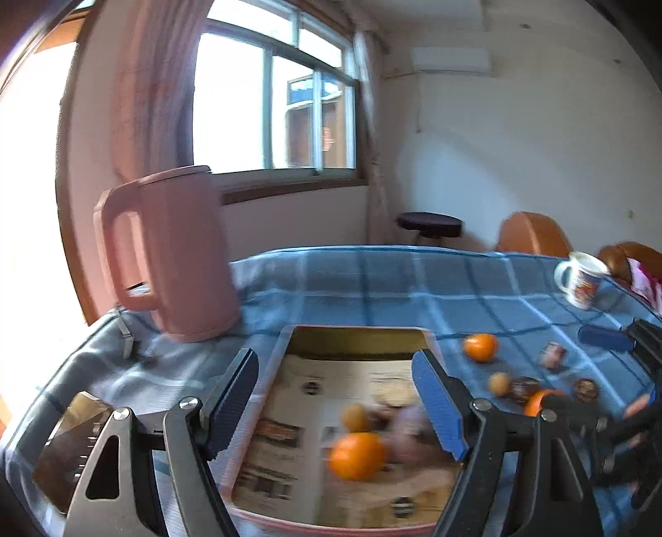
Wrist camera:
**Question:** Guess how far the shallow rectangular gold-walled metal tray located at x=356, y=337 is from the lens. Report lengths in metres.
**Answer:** 0.267 m.

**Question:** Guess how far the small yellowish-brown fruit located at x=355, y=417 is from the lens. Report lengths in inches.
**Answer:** 7.2 in.

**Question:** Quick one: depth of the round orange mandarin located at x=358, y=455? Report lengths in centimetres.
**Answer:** 14.2 cm.

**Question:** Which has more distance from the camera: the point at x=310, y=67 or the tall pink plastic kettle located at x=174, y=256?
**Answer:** The point at x=310, y=67.

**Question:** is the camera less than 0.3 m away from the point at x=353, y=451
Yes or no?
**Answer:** Yes.

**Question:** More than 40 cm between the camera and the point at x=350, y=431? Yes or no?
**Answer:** No.

